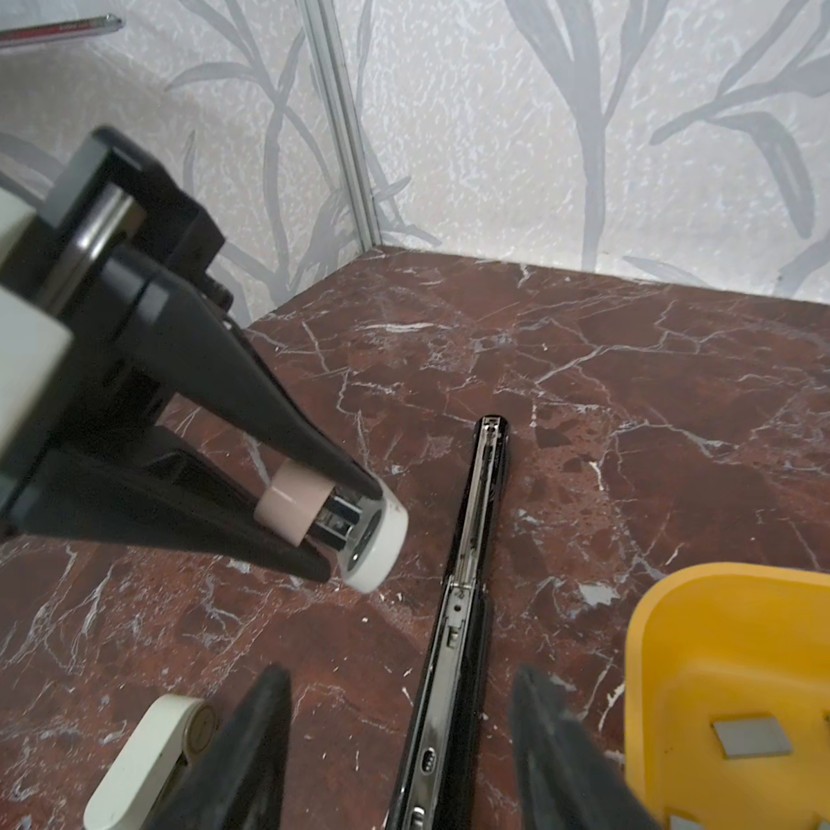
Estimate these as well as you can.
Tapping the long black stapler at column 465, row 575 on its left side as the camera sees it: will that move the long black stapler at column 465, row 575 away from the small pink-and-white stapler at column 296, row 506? yes
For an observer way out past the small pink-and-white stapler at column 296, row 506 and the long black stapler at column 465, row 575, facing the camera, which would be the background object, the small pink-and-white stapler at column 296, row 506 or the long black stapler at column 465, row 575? the small pink-and-white stapler
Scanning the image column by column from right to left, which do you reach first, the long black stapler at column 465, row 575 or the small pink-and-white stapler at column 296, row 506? the long black stapler
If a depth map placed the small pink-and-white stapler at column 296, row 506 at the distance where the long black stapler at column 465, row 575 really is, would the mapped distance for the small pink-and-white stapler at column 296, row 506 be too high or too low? too high
